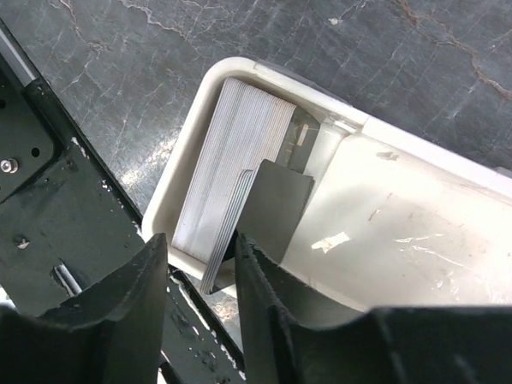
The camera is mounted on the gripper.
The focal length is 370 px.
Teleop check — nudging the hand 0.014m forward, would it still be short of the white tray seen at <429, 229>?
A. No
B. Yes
B
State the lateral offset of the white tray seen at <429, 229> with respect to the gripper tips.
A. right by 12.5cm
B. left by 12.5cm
A
